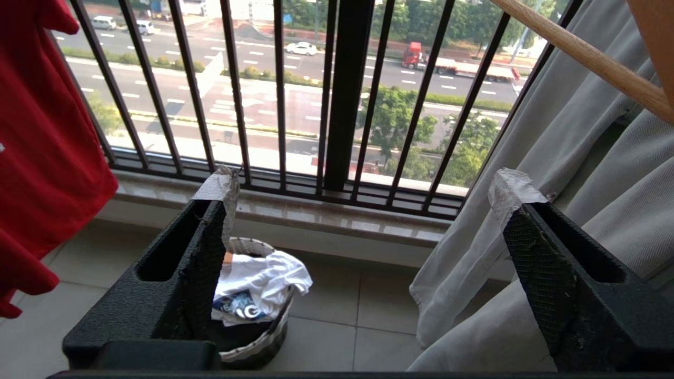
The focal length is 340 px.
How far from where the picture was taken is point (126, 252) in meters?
1.146

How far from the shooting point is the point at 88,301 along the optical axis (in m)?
1.043

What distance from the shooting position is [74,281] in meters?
1.073

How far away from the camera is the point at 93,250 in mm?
1141

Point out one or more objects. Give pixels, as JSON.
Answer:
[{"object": "white printed T-shirt", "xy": [263, 279]}, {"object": "tiled floor", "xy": [337, 316]}, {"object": "laundry basket", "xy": [263, 336]}]

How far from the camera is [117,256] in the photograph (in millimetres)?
1136
